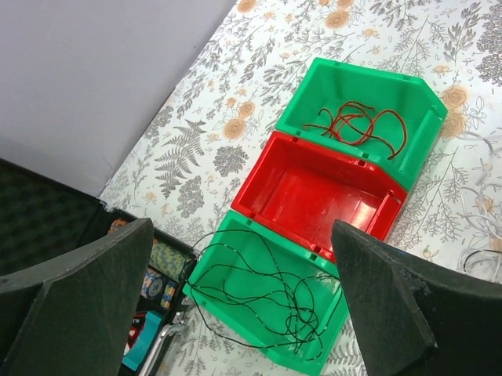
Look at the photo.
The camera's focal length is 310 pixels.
(1) What's the camera's distance to the red tray at (302, 186), in centimeters? Answer in a sentence.
Solution: I'd estimate 45.2 centimeters.
(2) How wide is the red tray at (302, 186) from the gripper's point of view, in centimeters? Answer in a sentence.
Solution: My estimate is 11.8 centimeters.
(3) How much distance lies between the red tray at (302, 186) and the green tray at (332, 82), point to point, in centimeters? Tell me briefly.
Solution: Roughly 15.4 centimeters in a straight line.
(4) distance from camera to the green tray at (332, 82), in centimeters? Answer in a sentence.
Solution: Its depth is about 44.0 centimeters.
